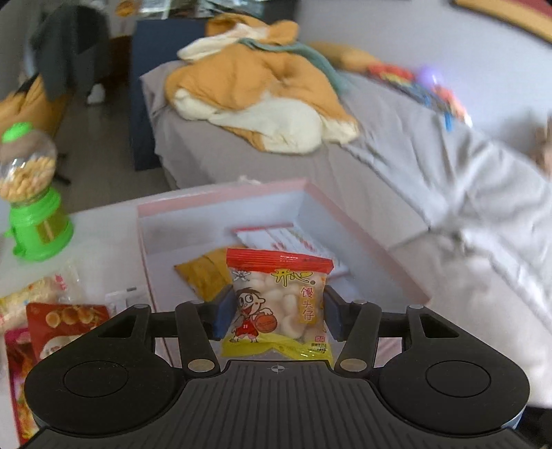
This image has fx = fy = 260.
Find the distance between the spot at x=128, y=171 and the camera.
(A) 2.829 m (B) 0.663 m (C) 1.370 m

C

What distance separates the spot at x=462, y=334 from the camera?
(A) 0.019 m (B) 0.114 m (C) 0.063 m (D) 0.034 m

C

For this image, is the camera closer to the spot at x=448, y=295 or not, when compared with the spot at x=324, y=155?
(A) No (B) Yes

B

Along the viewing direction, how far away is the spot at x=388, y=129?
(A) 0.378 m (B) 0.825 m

B

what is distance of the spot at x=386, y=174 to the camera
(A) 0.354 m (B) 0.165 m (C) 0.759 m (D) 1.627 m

C

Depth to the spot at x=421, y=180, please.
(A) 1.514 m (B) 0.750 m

B

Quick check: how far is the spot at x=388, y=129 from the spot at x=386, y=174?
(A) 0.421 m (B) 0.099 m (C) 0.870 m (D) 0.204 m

D

